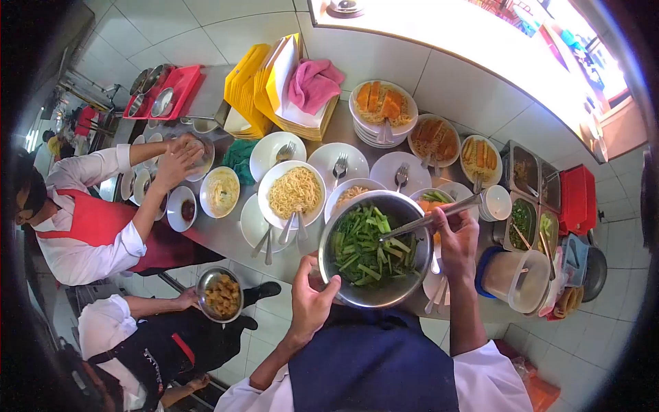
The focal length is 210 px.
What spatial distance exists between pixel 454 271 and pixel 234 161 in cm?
65.8

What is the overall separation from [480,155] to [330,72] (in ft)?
1.64

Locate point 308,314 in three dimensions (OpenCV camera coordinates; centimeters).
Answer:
(-4.1, 17.9, 29.6)

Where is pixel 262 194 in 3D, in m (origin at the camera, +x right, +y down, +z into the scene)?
(-0.186, -0.014, 0.523)

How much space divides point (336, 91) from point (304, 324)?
51.8 centimetres

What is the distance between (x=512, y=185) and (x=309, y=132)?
62.1cm

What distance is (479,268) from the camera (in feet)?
1.75

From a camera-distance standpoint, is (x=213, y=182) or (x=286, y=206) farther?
(x=213, y=182)

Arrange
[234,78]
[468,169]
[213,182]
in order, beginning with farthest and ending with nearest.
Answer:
[213,182] > [468,169] > [234,78]

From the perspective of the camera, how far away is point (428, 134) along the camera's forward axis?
561mm

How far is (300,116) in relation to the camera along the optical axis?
523mm

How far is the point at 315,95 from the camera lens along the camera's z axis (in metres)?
0.50

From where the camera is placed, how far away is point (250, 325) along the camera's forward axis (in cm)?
131.7

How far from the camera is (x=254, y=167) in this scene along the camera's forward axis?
1.929 ft

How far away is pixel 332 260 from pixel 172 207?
0.62m

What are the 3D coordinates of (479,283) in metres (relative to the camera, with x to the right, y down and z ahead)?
(0.459, 0.263, 0.515)

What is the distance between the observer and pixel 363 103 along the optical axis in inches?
18.61

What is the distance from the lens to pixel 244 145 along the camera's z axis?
65.3 centimetres

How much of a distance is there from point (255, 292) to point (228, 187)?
40.83 inches

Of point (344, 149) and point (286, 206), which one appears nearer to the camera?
point (286, 206)

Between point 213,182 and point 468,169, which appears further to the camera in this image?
point 213,182

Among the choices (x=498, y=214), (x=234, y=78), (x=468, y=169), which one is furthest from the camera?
(x=468, y=169)

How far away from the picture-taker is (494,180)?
0.52 m
